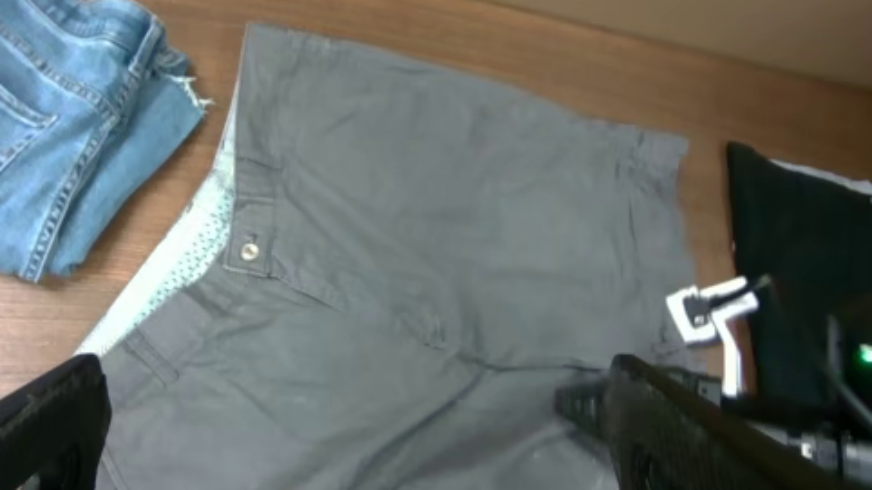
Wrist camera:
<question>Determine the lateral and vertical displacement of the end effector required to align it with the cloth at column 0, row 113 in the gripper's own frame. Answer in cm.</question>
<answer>left: 26.8 and down: 7.6</answer>
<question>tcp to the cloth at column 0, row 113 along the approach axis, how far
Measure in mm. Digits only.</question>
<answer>339</answer>
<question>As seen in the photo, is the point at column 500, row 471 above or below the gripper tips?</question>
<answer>below</answer>
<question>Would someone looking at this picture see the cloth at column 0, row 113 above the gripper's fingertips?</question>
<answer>yes</answer>
